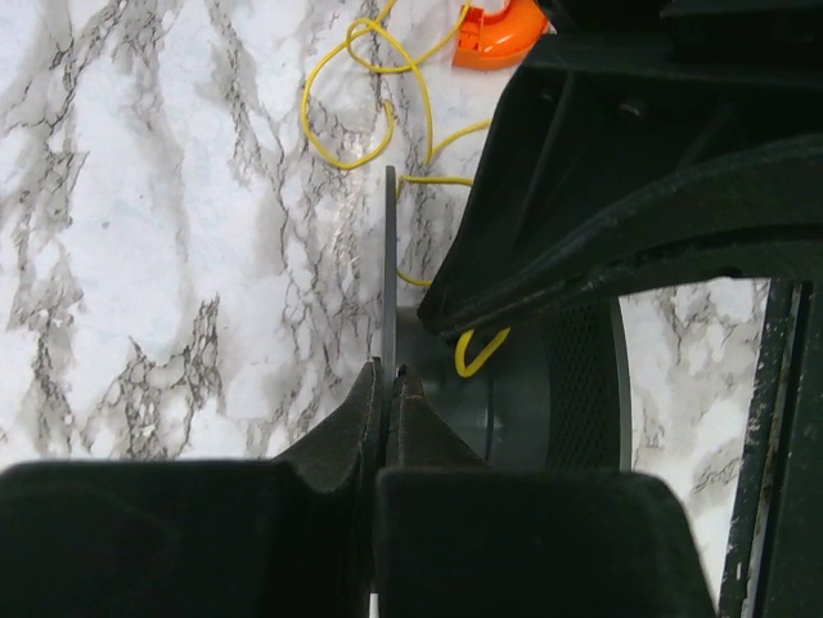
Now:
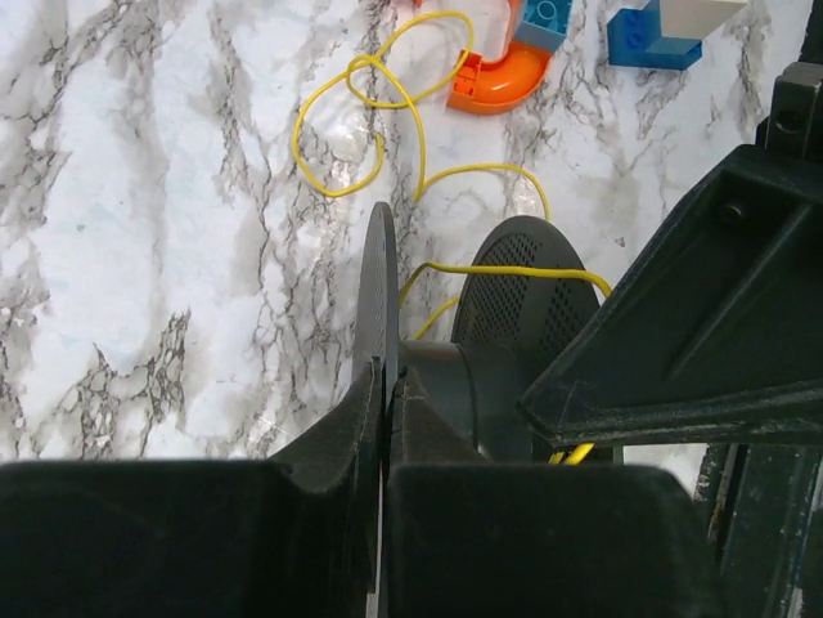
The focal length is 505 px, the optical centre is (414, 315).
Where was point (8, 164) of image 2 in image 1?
[30, 170]
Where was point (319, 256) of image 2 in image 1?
[340, 230]
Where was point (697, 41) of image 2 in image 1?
out of view
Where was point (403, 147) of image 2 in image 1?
[412, 112]
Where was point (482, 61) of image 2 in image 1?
[484, 14]
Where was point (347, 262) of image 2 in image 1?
[368, 232]
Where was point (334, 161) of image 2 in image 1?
[345, 133]
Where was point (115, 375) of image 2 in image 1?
[153, 366]
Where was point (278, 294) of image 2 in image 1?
[303, 271]
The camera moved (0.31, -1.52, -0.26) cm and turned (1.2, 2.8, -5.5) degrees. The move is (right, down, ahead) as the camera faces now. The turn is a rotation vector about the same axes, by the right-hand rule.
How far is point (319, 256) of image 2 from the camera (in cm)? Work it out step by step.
Same point in image 1: (340, 230)
Lens distortion: small
With the camera's turn undone = (340, 230) rotated by (-1.2, -2.8, 5.5) degrees = (323, 232)
Parallax in y = 232 - 256 = -24 px
Pixels from centre = 232 - 315 = -83 px
Depth = (focal length * move down - pixels from centre * move ahead) / parallax = (505 * (-1.52) - (-83) * (-0.26)) / (-24) = (-767.6 - 21.58) / (-24) = -789.18 / (-24) = 32.9 cm
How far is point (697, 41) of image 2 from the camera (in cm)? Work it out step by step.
Same point in image 1: out of view, so can't triangulate
Depth by eye ~ 35.0 cm
